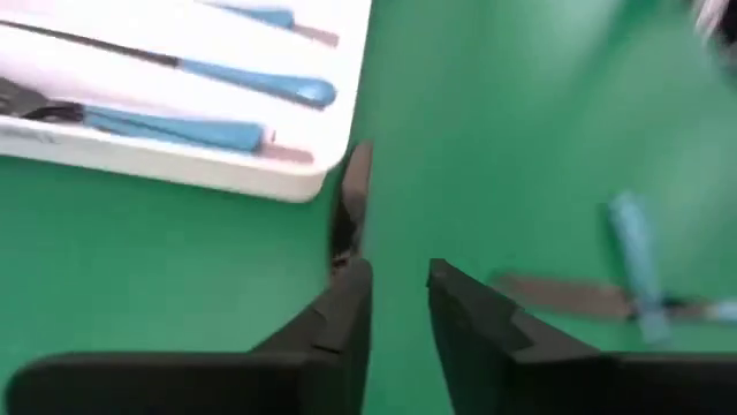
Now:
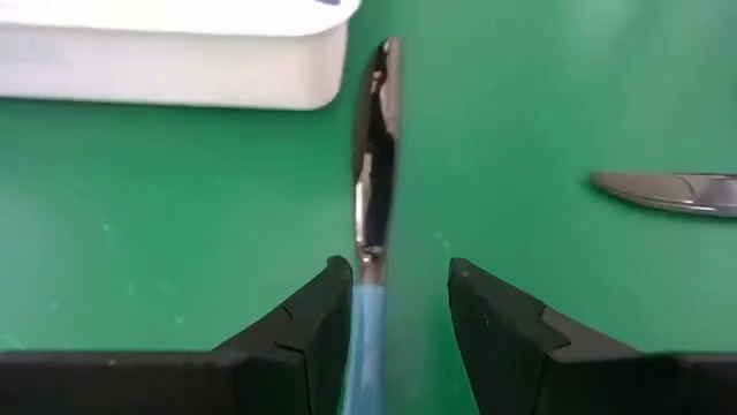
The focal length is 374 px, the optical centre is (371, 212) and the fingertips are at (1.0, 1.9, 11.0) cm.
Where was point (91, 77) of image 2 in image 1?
[133, 167]
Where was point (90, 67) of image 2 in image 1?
[135, 162]
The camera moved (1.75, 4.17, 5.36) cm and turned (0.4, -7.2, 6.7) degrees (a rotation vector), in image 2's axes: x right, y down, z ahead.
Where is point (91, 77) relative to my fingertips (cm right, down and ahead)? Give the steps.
Same point in image 1: (133, 167)
Lens distortion: small
Corrected for the turn = (133, 167) rotated by (-0.4, 7.2, -6.7) degrees = (191, 196)
Parallax in y = 196 - 77 = 119 px
Pixels from centre = 196 - 212 = -16 px
Depth = (focal length × move down - pixels from centre × move ahead) / parallax = (374 × 4.17 - (-16) × 5.36) / 119 = (1559.58 - (-85.76)) / 119 = 1645.34 / 119 = 13.8 cm
Right of the camera ≈ -10.5 cm
Down from the camera ≈ -5.1 cm
From the fingertips = (right, down, depth) - fingertips = (-10.5, -5.1, 13.8) - (1.0, 1.9, 11.0) = (-11.5, -7.0, 2.8) cm
Between the fingers? no
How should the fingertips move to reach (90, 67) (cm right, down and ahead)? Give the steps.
Same point in image 1: (135, 162)
Lens distortion: small
Corrected for the turn = (135, 162) rotated by (-0.4, 7.2, -6.7) degrees = (193, 191)
Parallax in y = 191 - 67 = 124 px
Pixels from centre = 191 - 212 = -21 px
Depth = (focal length × move down - pixels from centre × move ahead) / parallax = (374 × 4.17 - (-21) × 5.36) / 124 = (1559.58 - (-112.56)) / 124 = 1672.14 / 124 = 13.5 cm
Right of the camera ≈ -10.3 cm
Down from the camera ≈ -5.3 cm
From the fingertips = (right, down, depth) - fingertips = (-10.3, -5.3, 13.5) - (1.0, 1.9, 11.0) = (-11.3, -7.2, 2.5) cm
Between the fingers? no
